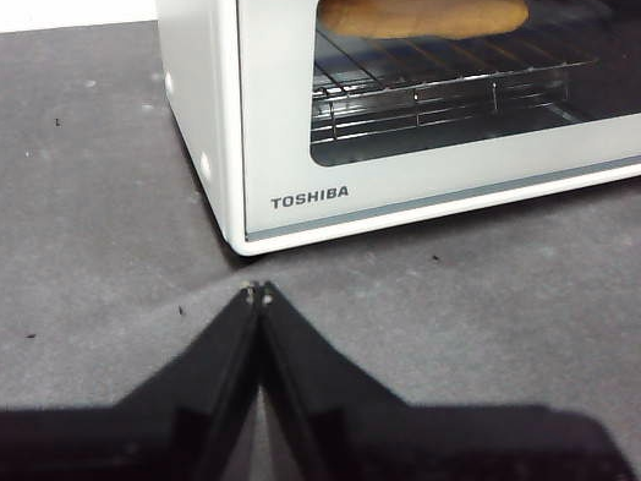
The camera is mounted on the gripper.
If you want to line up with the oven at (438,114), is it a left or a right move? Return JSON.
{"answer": "right"}
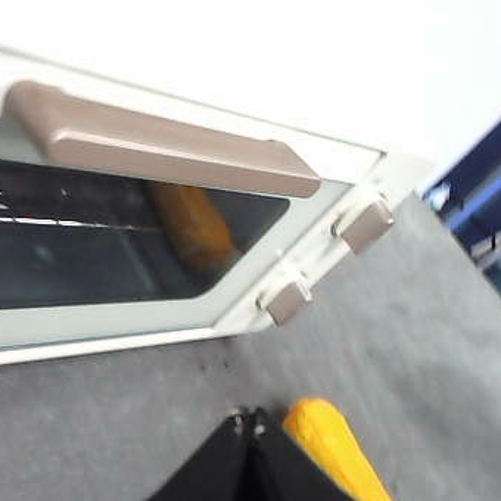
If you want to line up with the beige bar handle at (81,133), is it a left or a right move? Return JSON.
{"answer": "left"}
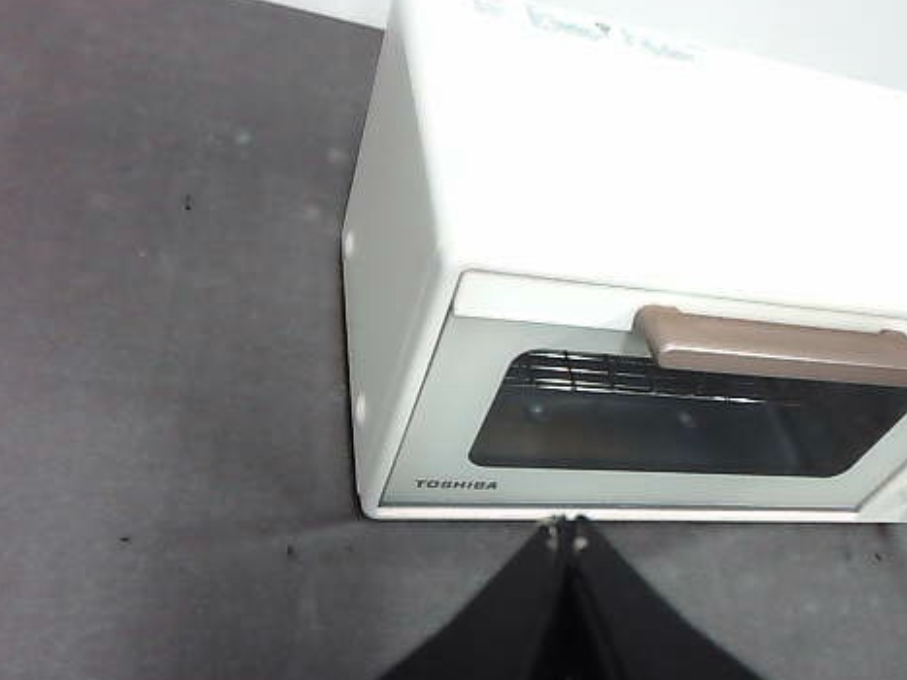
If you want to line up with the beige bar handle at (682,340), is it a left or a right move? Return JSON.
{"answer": "right"}
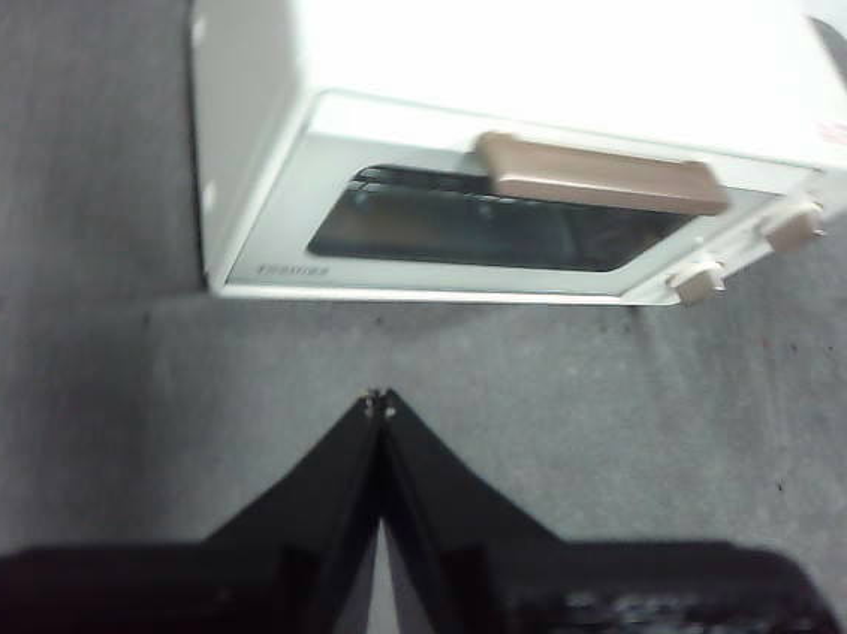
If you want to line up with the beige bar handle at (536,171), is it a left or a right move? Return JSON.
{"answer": "right"}
